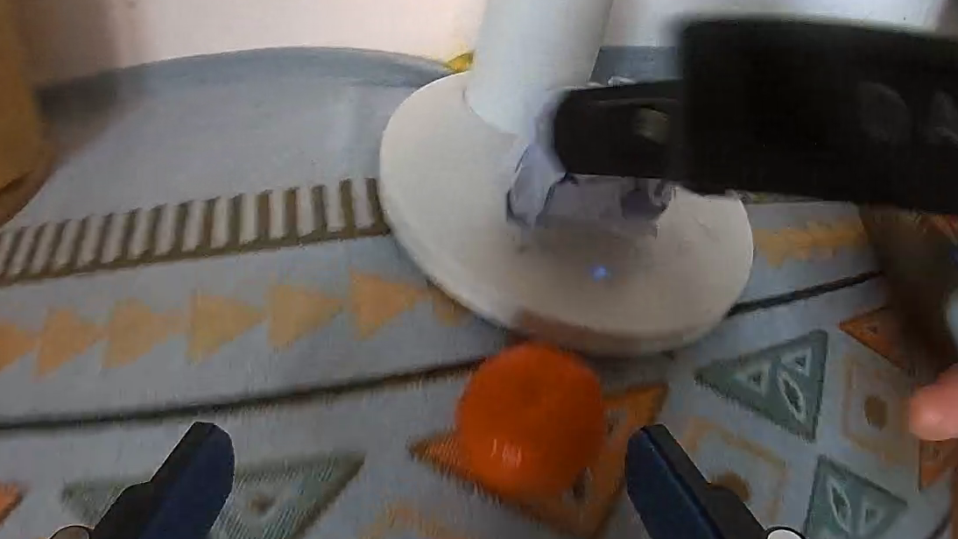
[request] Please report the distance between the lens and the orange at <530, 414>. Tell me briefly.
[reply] From the viewpoint of this photo, the orange at <530, 414> is 119 millimetres away.
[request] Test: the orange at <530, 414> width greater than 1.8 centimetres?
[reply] Yes.
